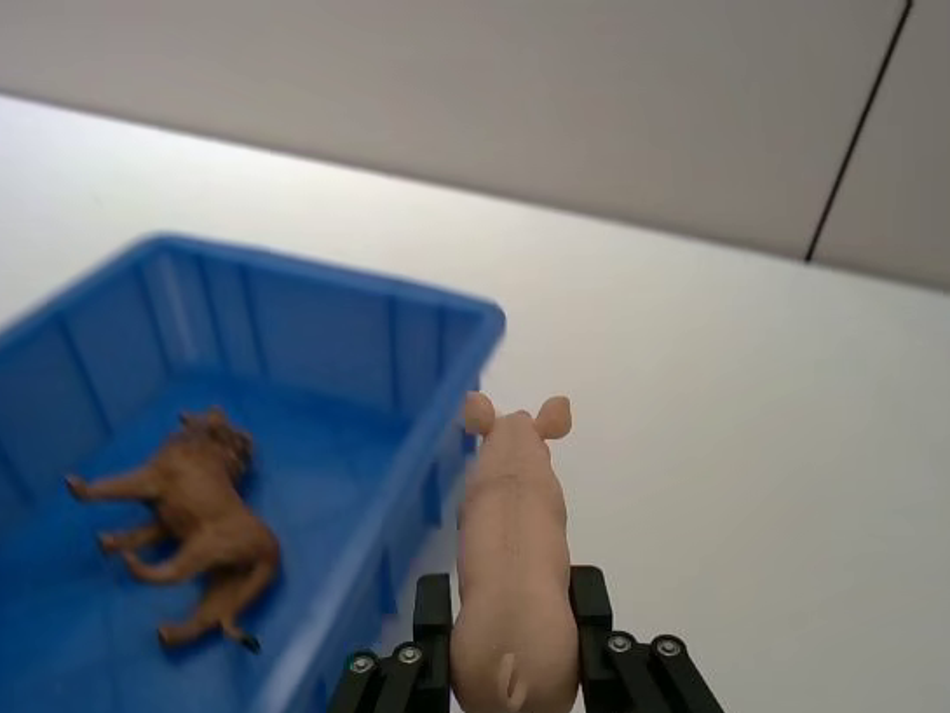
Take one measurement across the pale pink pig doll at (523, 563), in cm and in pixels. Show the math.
Real size ≈ 2.6 cm
Edges: (459, 563), (569, 563)
Size in pixels = 569 − 459 = 110 px
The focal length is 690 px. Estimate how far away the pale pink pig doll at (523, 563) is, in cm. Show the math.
Distance from the camera = focal length × real size / size in pixels = 690 × 2.6 / 110 = 16.3 cm
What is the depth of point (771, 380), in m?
0.38
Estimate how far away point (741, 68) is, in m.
0.44
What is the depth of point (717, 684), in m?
0.25
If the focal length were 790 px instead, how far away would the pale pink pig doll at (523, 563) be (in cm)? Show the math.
Distance from the camera = focal length × real size / size in pixels = 790 × 2.6 / 110 = 18.7 cm
